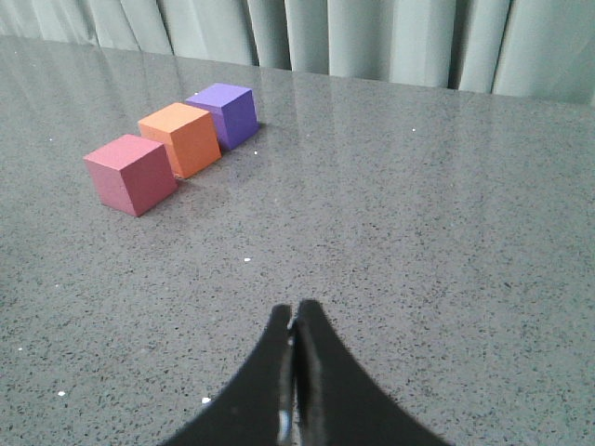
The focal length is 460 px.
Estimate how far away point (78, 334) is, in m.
0.36
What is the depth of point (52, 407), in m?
0.31
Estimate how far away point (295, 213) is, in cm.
45.9
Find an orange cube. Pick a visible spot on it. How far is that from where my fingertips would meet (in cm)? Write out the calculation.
Where the fingertips would meet: pixel (306, 337), depth ≈ 11.7 cm
Orange cube: pixel (184, 127), depth ≈ 50.9 cm
Ahead = object depth − fingertip depth = 50.9 − 11.7 = 39.2 cm
Right of the fingertips ≈ -12.5 cm
Down from the fingertips ≈ -12.6 cm
Total distance = √(ahead² + right² + down²) = √(39.2² + (-12.5)² + (-12.6)²) = 43.0 cm
